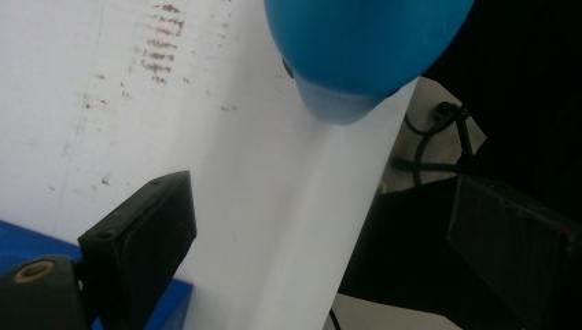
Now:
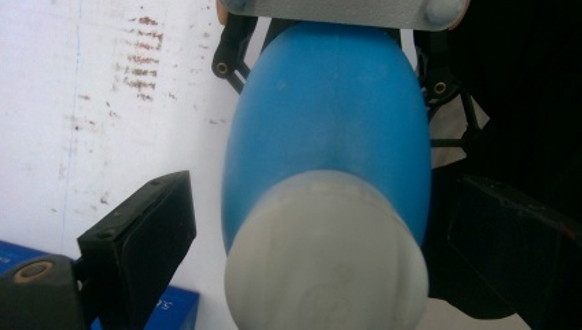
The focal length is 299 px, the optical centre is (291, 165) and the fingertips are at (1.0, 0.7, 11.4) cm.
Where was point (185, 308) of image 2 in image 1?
[178, 298]
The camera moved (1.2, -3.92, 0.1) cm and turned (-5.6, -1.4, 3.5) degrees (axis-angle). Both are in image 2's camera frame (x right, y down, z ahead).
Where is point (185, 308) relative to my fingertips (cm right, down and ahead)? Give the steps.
In image 1: (178, 298)
Lens distortion: small
Without the rotation = (178, 298) rotated by (5.6, 1.4, -3.5) degrees = (197, 269)
Parallax in y = 269 - 308 = -39 px
Pixels from centre = 269 - 165 = 104 px
Depth = (focal length * move down - pixels from centre * move ahead) / parallax = (299 * (-3.92) - 104 * 0.1) / (-39) = (-1172.08 - 10.4) / (-39) = -1182.48 / (-39) = 30.3 cm
Right of the camera = (x - centre x) * depth / focal length = (185 - 291) * 30.3 / 299 = -10.7 cm
Down from the camera = (y - centre y) * depth / focal length = (308 - 165) * 30.3 / 299 = 14.5 cm
From the fingertips = (right, down, depth) - fingertips = (-10.7, 14.5, 30.3) - (1.0, 0.7, 11.4) = (-11.7, 13.8, 18.9) cm
Is that point where the fingertips would close? no
